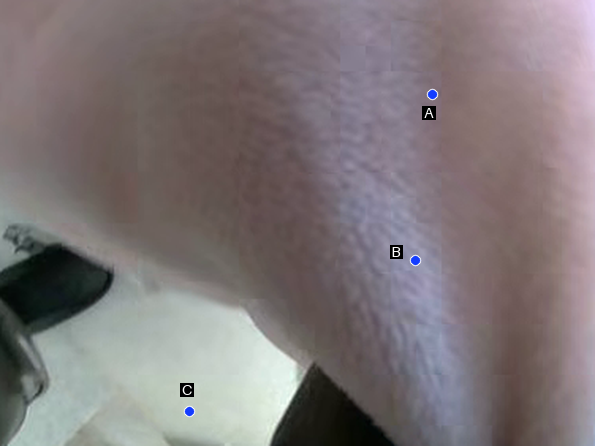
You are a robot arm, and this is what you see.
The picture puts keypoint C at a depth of 27.3 inches.
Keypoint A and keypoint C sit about 27.0 inches from each other.
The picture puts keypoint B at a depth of 2.2 inches.
